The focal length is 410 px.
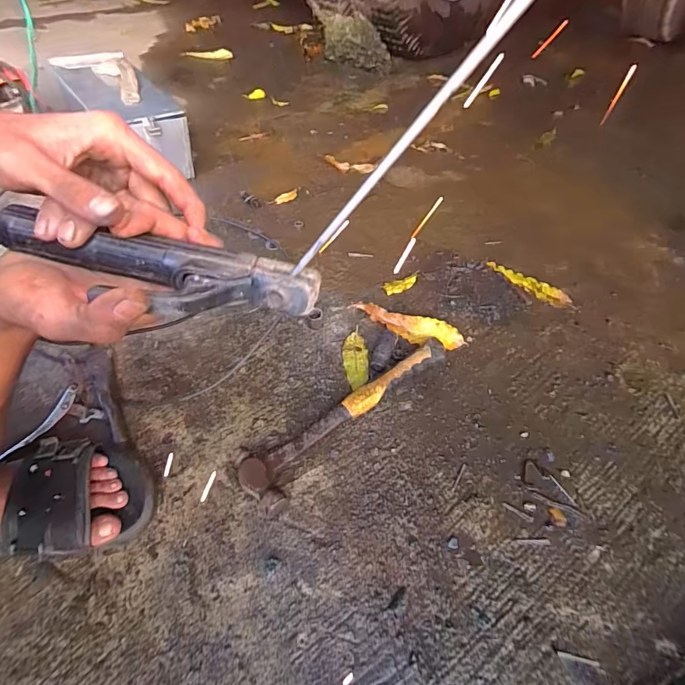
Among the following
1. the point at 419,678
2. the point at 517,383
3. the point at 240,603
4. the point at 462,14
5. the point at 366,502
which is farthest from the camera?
the point at 462,14

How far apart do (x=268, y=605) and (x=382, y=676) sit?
123 mm

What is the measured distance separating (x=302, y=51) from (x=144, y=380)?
1349mm

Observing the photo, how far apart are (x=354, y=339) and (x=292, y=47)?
1325 mm

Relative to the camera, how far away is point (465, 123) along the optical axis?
113.1 centimetres

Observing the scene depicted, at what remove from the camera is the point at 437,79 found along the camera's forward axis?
129.9 cm

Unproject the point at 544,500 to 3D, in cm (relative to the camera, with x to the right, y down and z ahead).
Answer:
(23.5, 18.4, 48.8)

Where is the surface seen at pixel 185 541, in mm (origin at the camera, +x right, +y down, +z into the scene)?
(-173, 218, 454)

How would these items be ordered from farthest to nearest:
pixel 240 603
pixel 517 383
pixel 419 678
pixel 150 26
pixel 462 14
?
pixel 150 26, pixel 462 14, pixel 517 383, pixel 240 603, pixel 419 678

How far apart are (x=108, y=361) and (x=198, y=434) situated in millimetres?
173

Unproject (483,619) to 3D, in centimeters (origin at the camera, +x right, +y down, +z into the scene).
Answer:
(13.8, 27.1, 41.2)

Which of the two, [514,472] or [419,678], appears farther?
[514,472]

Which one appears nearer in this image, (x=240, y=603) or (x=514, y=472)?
(x=240, y=603)

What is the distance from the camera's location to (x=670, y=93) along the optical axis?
1644mm

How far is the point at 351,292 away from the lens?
68.1 cm

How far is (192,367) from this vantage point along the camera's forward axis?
23.36 inches

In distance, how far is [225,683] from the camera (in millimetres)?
385

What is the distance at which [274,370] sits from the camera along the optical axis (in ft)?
1.948

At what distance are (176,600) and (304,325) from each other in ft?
1.240

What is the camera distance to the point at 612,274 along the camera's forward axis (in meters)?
0.741

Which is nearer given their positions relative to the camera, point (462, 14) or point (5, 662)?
point (5, 662)

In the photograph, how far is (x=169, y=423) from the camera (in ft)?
1.758

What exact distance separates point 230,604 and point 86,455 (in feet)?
0.739
